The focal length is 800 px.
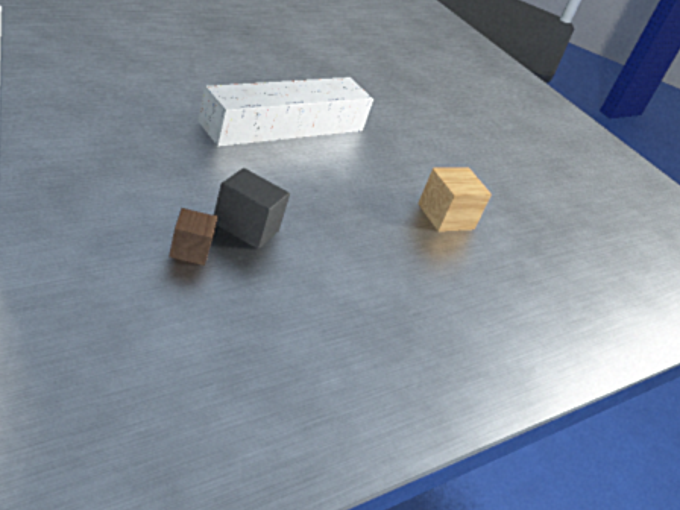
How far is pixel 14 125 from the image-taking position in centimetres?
72.3

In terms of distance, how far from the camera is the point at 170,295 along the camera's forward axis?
0.615 meters

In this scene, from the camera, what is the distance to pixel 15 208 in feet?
2.097

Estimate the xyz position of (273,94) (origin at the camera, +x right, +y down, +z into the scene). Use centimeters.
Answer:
(-6.9, -16.4, 81.5)

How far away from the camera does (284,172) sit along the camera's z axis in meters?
0.789

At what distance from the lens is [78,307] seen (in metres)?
0.579

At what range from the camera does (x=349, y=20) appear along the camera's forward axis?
1.133 metres

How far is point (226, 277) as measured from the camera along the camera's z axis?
25.55 inches

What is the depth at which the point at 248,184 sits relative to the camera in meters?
0.678

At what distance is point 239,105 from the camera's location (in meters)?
0.779
